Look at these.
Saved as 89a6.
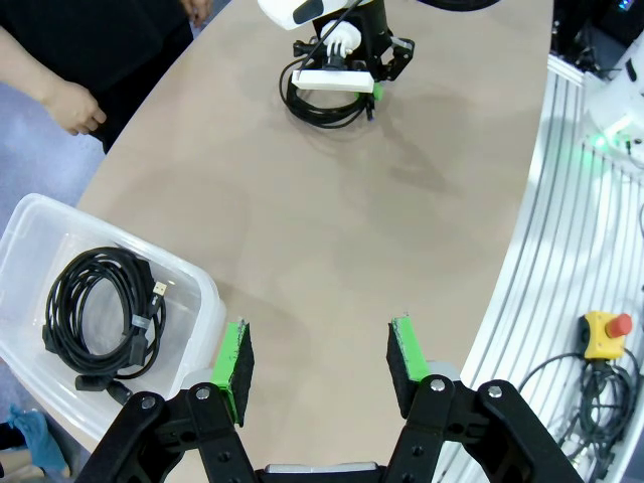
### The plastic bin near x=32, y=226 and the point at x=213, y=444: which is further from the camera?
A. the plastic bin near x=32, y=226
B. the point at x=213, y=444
A. the plastic bin near x=32, y=226

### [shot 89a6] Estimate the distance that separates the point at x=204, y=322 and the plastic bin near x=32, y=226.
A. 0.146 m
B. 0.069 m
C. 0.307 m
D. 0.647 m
C. 0.307 m

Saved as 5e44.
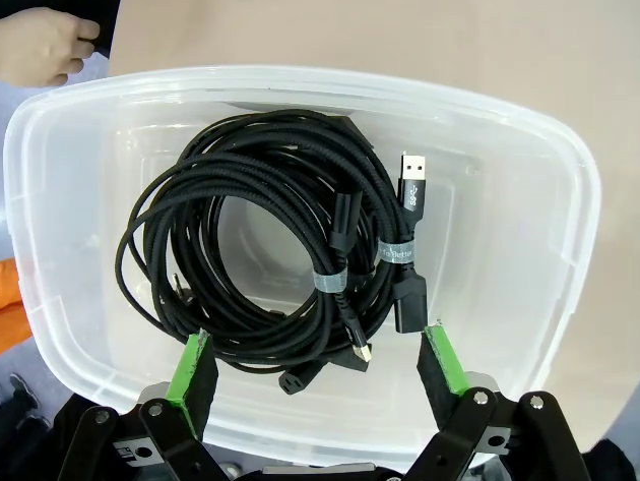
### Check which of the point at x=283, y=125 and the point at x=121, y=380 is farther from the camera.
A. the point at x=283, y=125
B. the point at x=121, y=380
B. the point at x=121, y=380

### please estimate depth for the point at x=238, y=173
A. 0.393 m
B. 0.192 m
B. 0.192 m

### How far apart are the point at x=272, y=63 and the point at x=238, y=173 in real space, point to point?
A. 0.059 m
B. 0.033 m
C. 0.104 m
C. 0.104 m

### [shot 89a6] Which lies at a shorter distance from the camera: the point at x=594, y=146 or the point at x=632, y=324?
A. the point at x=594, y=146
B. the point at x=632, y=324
B. the point at x=632, y=324

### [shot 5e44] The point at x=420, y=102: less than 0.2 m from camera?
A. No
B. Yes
B. Yes

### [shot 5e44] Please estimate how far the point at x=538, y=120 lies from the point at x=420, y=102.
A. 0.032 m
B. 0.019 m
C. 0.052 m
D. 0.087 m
C. 0.052 m

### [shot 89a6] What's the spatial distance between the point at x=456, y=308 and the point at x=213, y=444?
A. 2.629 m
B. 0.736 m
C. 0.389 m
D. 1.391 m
C. 0.389 m

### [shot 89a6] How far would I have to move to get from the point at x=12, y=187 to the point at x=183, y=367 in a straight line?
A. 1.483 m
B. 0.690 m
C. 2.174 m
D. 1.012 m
C. 2.174 m

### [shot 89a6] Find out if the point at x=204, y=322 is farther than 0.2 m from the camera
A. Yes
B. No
A. Yes

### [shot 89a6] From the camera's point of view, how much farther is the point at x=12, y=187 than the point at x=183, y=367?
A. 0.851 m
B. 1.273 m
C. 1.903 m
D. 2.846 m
B. 1.273 m

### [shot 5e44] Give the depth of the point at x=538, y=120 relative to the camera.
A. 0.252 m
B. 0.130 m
B. 0.130 m

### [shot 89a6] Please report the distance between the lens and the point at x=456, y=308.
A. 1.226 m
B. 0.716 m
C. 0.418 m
C. 0.418 m

